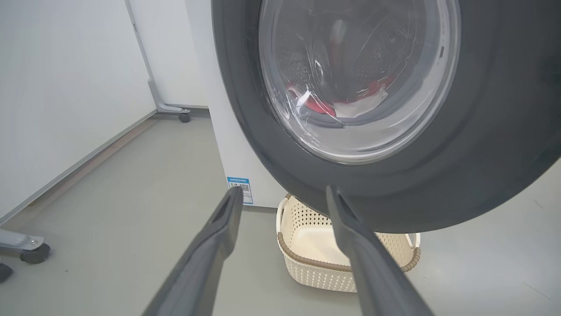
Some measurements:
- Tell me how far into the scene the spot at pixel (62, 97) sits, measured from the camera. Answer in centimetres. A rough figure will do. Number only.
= 66
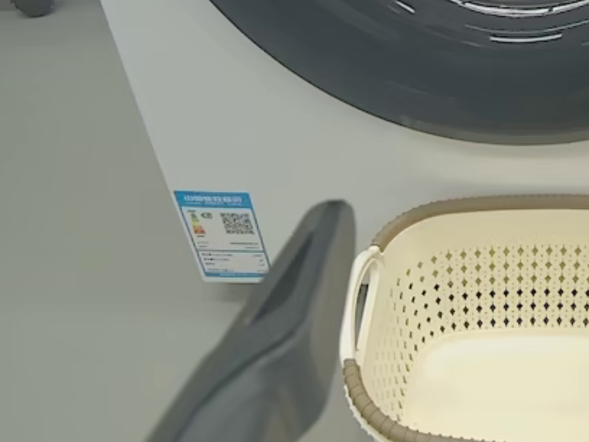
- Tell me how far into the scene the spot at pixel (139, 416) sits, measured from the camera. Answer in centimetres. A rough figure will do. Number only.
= 60
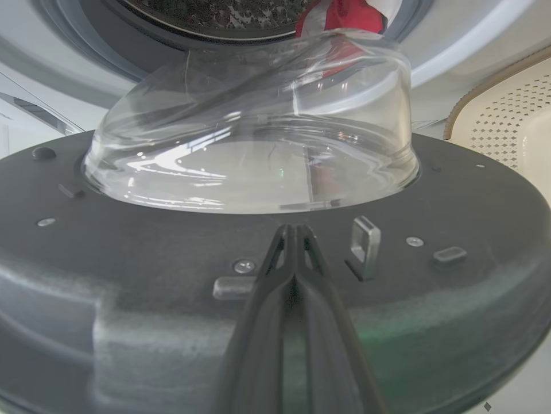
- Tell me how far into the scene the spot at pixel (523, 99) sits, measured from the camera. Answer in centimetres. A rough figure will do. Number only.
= 34
